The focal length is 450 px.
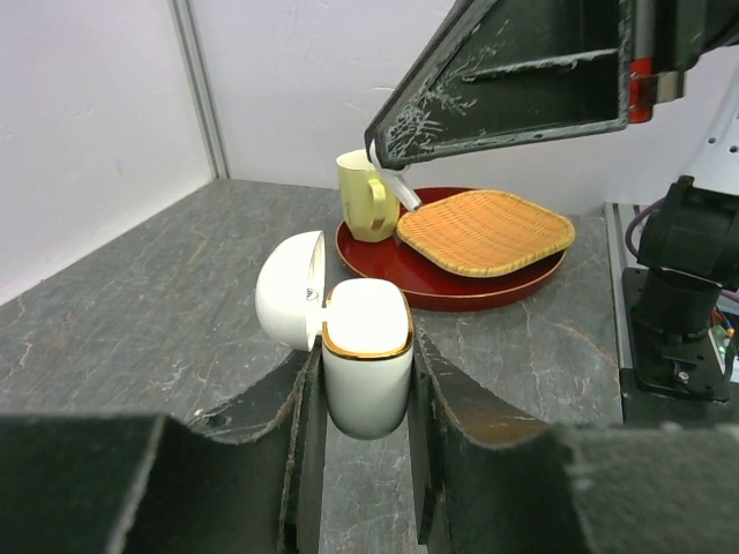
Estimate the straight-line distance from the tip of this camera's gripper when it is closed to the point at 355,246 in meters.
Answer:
0.478

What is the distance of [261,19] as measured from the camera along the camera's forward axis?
0.745 m

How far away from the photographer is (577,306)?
504 millimetres

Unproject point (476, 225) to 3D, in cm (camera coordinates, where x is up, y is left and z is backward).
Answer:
(7.5, -14.2, -64.1)

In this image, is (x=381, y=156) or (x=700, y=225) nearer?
(x=381, y=156)

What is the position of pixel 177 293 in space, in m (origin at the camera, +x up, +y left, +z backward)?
(-0.019, 0.247, -0.561)

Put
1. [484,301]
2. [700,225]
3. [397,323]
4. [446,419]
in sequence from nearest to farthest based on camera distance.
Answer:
[446,419], [397,323], [700,225], [484,301]

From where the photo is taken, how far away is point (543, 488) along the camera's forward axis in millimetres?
38

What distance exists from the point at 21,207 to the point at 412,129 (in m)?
0.658

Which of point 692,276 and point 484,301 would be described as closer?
point 692,276

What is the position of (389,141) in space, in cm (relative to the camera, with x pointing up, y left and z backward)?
(4.6, -0.4, -15.1)

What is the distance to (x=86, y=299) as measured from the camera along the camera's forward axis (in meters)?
0.561

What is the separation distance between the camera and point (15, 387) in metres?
0.438

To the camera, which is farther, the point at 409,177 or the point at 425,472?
the point at 409,177

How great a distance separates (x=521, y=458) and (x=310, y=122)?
834 millimetres

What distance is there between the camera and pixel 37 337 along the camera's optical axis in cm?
50.3

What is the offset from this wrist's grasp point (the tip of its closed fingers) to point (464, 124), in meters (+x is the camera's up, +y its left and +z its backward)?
(0.071, -0.032, -0.004)

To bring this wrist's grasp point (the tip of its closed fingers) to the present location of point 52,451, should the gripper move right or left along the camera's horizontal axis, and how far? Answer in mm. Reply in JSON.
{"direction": "left", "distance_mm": 22}

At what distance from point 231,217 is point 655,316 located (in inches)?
23.97

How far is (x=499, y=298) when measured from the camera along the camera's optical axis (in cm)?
49.5

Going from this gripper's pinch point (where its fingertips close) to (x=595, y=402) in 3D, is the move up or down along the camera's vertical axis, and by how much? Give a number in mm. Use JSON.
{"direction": "down", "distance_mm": 89}

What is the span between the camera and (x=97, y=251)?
666 mm

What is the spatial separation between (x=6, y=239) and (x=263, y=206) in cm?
35.4

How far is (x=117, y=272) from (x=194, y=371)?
25.9 cm

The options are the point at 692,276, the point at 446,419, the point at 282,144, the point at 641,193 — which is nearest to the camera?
the point at 446,419

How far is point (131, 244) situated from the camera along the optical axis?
2.227 feet

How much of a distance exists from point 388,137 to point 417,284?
40.0cm
